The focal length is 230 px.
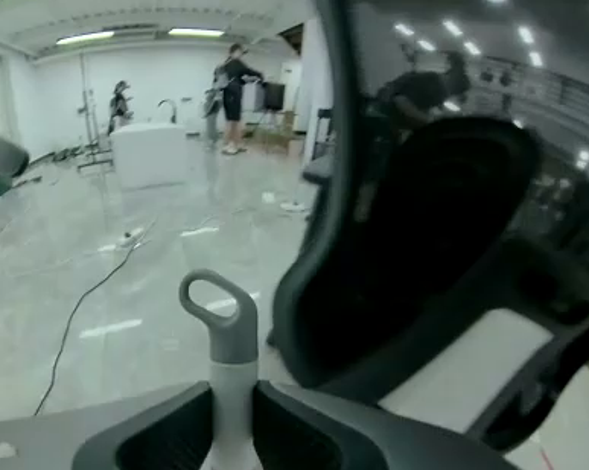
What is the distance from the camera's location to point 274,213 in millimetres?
1829

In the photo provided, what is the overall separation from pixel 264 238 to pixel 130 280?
33.13 inches

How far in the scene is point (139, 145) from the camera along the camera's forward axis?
1861 mm

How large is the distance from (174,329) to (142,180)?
192.0 cm

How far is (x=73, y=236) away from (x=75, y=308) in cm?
77.5

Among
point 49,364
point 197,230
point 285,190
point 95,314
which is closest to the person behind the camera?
point 49,364

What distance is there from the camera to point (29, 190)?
178.9 cm

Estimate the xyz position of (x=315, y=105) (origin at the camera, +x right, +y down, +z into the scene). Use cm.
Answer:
(44.2, -227.8, 395.9)

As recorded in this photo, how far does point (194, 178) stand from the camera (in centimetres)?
238.4

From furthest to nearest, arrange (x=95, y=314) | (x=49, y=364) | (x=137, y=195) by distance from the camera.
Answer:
(x=137, y=195)
(x=95, y=314)
(x=49, y=364)

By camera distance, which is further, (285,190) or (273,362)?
(285,190)

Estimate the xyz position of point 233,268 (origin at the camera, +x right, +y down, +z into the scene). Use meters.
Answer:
(-0.313, 0.172, 1.154)

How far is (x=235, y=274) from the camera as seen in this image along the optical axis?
3.640 feet

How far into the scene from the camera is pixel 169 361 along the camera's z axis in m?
0.63

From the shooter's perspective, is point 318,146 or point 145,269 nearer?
point 145,269

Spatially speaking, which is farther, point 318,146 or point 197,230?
point 318,146

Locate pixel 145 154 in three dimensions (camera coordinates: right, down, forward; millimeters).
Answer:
(-1419, -854, 1935)

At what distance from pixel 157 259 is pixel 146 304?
0.34 metres

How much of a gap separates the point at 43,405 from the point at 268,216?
5.559ft

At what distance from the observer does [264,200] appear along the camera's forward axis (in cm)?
206.0

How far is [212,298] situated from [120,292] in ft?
1.45

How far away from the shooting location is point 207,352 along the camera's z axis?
0.70m

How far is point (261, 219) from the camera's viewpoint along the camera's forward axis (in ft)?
5.60
